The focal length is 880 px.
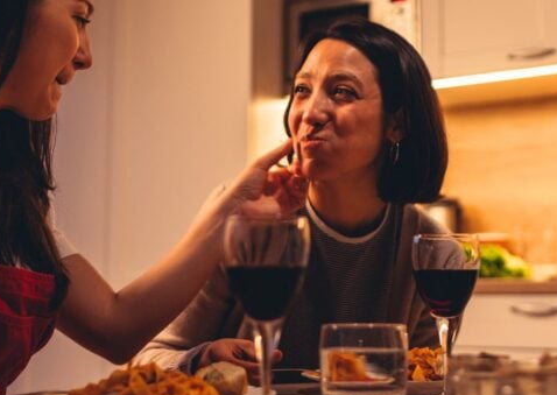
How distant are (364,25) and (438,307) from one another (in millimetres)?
958

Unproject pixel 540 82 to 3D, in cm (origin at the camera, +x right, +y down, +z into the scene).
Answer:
(86, -38, 291)

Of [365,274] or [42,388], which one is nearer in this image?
[365,274]

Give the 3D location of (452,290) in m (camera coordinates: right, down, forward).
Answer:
(0.20, 0.11, 1.03)

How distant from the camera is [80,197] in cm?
325

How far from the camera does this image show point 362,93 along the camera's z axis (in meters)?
1.76

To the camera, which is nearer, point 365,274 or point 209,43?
point 365,274

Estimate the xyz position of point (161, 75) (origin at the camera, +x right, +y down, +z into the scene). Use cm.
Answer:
(-43, -45, 319)

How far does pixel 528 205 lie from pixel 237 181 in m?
1.93

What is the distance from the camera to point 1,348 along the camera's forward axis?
1.06 m

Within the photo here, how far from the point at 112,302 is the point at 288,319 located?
0.39m

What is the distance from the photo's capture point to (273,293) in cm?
76

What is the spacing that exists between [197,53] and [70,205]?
747mm

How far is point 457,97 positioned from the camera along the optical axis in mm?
3088

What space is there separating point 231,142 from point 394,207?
4.35ft

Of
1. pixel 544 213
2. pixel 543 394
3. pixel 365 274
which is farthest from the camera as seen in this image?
pixel 544 213

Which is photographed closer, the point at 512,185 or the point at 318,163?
the point at 318,163

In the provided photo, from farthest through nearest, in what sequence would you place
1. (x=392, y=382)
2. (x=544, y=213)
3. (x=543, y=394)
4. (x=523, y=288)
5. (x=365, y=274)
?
(x=544, y=213) → (x=523, y=288) → (x=365, y=274) → (x=392, y=382) → (x=543, y=394)

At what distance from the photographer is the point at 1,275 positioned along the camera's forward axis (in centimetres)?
105

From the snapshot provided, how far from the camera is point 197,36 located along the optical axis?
313 cm

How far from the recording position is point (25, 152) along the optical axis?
135 cm

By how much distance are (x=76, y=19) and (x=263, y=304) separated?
697 millimetres

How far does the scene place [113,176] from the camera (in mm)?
3207
